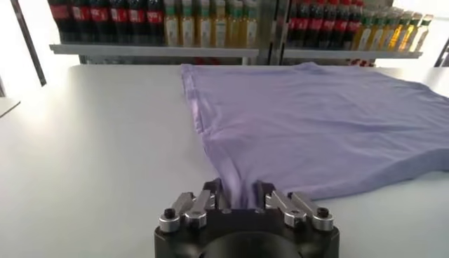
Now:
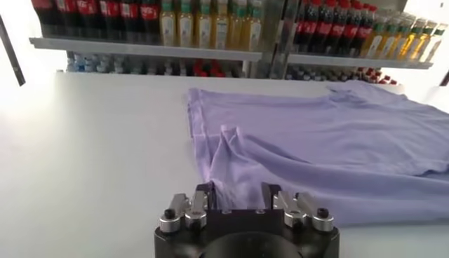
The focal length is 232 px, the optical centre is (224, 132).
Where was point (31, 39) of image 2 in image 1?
[51, 46]
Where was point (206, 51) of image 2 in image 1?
[207, 50]
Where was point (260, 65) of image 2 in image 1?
[258, 61]
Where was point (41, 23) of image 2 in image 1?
[59, 31]
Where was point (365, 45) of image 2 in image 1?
[356, 38]
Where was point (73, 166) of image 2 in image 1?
[110, 123]
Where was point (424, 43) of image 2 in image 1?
[412, 34]
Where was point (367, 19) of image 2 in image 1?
[356, 13]
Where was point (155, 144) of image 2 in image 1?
[170, 110]
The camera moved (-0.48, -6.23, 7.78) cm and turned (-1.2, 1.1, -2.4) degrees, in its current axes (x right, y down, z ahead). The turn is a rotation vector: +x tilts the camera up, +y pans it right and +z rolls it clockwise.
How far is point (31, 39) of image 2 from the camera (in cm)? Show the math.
Match in image 1: (51, 46)
Lens distortion: small
Corrected for the turn = (51, 46) rotated by (1.2, -1.1, 2.4) degrees = (46, 32)
Shift in x = 46 − 31 = 15 px
Pixels from centre = 46 − 224 = -178 px
Depth = (focal length × move right − pixels from centre × move ahead) ÷ shift = (232 × (-0.48) − (-178) × 7.78) ÷ 15 = (-111.36 − (-1384.84)) ÷ 15 = 1273.48 ÷ 15 = 84.9 cm
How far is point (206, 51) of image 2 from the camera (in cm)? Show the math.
Match in image 1: (207, 50)
Lens distortion: small
Corrected for the turn = (207, 50) rotated by (1.2, -1.1, 2.4) degrees = (206, 44)
Shift in y = 44 − 51 = -7 px, too small to triangulate
Depth by eye ≈ 96.1 cm
